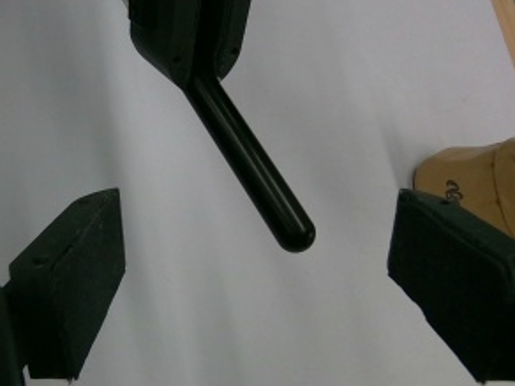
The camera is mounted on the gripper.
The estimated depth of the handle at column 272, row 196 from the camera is 113 millimetres.
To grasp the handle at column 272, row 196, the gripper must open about 11 millimetres.
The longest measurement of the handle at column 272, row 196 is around 64 millimetres.
